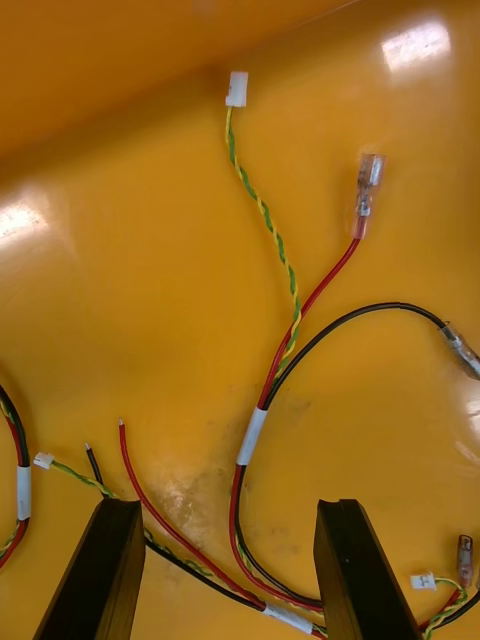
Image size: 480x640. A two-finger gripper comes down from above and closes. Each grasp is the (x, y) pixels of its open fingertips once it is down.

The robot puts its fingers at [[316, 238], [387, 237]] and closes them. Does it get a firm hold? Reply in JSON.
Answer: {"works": false, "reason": "slips"}

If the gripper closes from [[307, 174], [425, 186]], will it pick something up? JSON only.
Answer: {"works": true}

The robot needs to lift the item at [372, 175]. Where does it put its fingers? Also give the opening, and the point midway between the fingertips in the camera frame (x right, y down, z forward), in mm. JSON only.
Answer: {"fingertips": [[287, 184], [441, 196]], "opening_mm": 46, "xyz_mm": [39, -38, 116]}

